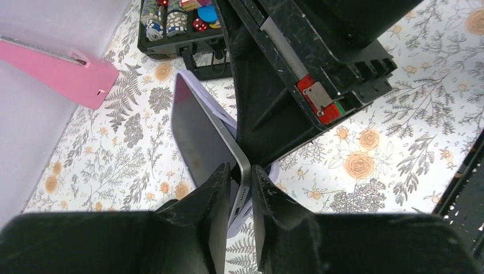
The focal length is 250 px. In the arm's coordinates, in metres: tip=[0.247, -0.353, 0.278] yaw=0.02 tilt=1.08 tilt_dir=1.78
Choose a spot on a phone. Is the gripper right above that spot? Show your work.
Phone: pixel (201, 134)
Going straight down, the gripper lands at: (294, 178)
Error right in the image ≈ -0.038 m
Error up in the image ≈ 0.029 m
Image right, in the arm's axes = (cos(yaw), sin(yaw)) = (cos(0.02), sin(0.02)) = (1.000, 0.020)
Image up, in the arm's axes = (-sin(yaw), cos(yaw)) = (-0.020, 1.000)
Move = error right × image right + error up × image up = -0.038 × (1.000, 0.020) + 0.029 × (-0.020, 1.000) = (-0.039, 0.028) m
Goal = tip + move = (0.247, -0.353) + (-0.039, 0.028) = (0.208, -0.325) m
Distance to move = √((-0.039)² + 0.028²) = 0.048 m
Lined up (within 0.02 m)? 0.048 ≥ 0.02, so no
